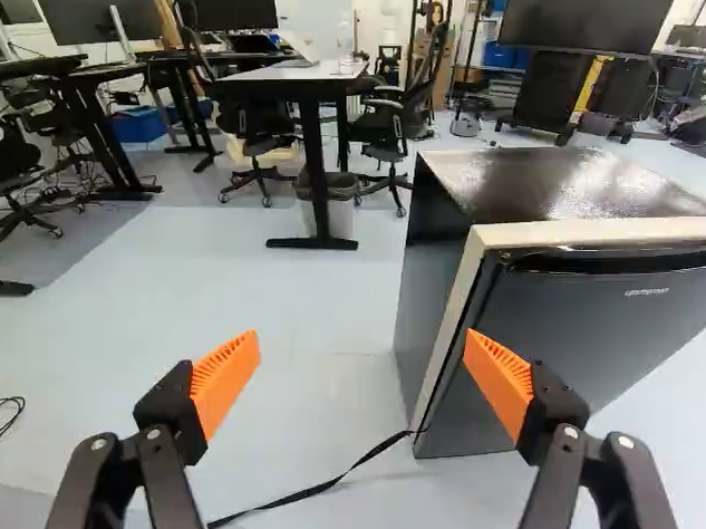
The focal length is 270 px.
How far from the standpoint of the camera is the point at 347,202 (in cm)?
155.9

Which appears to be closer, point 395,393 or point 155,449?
point 155,449

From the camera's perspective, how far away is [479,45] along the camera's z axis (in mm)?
3952

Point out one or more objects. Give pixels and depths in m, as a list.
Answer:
- closed door [609,327]: 0.395 m

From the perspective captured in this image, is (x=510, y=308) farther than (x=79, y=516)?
Yes

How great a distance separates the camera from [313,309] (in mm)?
1294

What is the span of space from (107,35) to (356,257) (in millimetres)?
2032

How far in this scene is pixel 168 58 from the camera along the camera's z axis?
1.77 meters

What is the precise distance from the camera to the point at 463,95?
4.06 metres

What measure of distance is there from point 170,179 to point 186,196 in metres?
0.54

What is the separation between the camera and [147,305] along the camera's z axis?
4.438 feet

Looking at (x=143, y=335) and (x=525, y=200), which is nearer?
(x=525, y=200)

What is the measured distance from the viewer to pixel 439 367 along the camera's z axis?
21.10 inches

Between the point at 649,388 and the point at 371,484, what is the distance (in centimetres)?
112.5

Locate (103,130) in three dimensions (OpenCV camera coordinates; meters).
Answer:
(-1.739, -0.935, 1.912)

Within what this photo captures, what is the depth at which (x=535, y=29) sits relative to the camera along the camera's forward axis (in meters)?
3.04

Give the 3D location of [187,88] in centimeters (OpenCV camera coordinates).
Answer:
(-145.7, -155.1, 244.6)

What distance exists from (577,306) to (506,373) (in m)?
0.33
